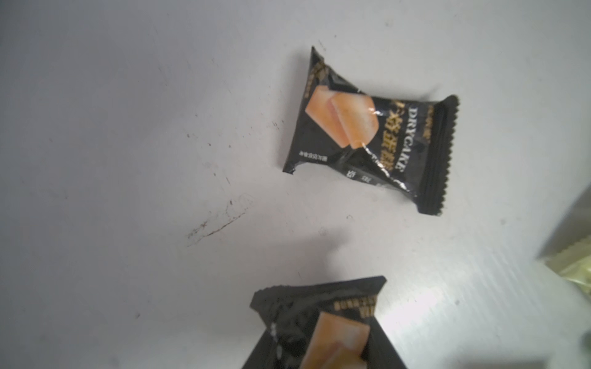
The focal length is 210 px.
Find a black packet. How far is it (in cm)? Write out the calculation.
Pixel: (384, 140)
Opposite edges: (299, 109), (449, 154)
Size in pixels = √((449 - 299)² + (154 - 109)²) = 157 px
Physical size ≈ 7.4 cm
Depth = focal length · physical size / size in pixels = 210 · 7.4 / 157 = 9.9 cm
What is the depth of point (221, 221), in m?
0.12
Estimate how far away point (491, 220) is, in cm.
11.7
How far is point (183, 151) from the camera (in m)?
0.12
